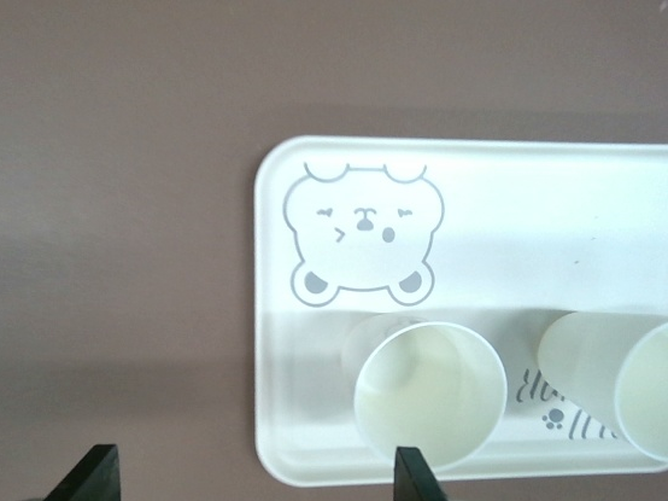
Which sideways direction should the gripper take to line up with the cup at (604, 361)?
right
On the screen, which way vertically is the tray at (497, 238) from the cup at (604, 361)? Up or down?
up
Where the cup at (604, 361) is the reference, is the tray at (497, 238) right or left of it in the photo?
left
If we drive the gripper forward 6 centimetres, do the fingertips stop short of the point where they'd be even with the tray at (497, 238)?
yes
